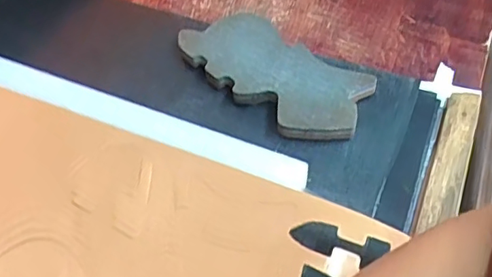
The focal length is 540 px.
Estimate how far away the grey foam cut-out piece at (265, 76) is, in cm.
61.9
